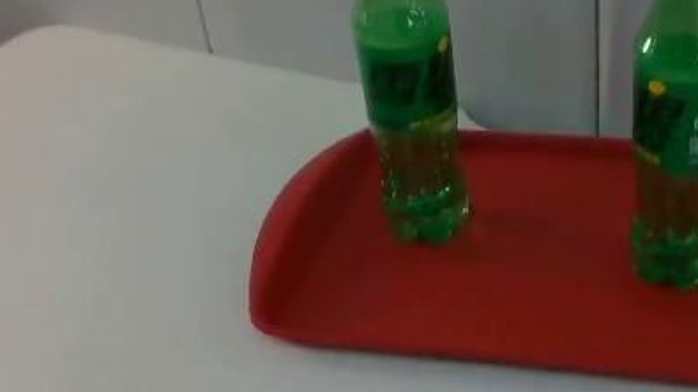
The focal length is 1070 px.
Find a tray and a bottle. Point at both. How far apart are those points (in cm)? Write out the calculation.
Tray: pixel (534, 285), depth ≈ 71.5 cm
Bottle: pixel (402, 18), depth ≈ 66.3 cm
Difference in the image plane ≈ 18.6 cm
Depth difference = 71.5 - 66.3 = 5.2 cm
Straight-line distance = √(difference in the image plane² + depth difference²) = √(18.6² + 5.2²) = 19.3 cm
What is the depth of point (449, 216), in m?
0.757
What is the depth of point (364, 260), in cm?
75.1
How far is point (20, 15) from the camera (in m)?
1.126
